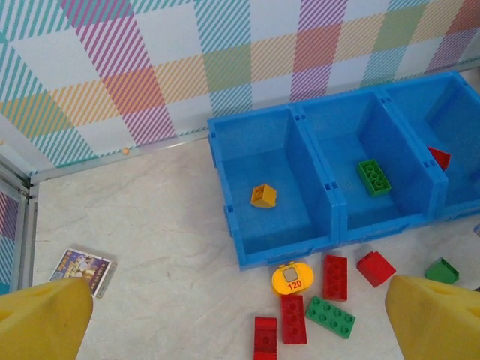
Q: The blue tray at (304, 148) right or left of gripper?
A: right
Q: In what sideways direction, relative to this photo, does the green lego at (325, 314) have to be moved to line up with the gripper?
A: left
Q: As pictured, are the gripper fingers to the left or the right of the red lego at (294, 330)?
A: left
